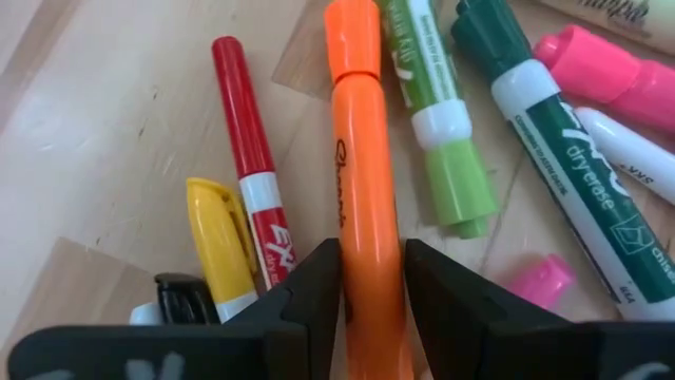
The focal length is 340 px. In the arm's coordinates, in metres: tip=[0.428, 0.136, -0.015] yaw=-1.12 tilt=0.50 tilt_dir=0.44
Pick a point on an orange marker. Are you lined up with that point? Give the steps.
Orange marker: pixel (357, 181)
Where the gripper would land: (371, 250)
Error right in the image ≈ -0.005 m
Error up in the image ≈ 0.019 m
Image right, in the arm's axes = (cos(yaw), sin(yaw)) = (cos(-1.12), sin(-1.12)) = (0.436, -0.900)
Image up, in the arm's axes = (-sin(yaw), cos(yaw)) = (0.900, 0.436)
Move = error right × image right + error up × image up = -0.005 × (0.436, -0.900) + 0.019 × (0.900, 0.436) = (0.015, 0.013) m
Target = tip + move = (0.428, 0.136) + (0.015, 0.013) = (0.443, 0.149) m
Distance to move = √(0.015² + 0.013²) = 0.01985 m
Lined up (within 0.02 m)? 0.01985 < 0.02, so yes
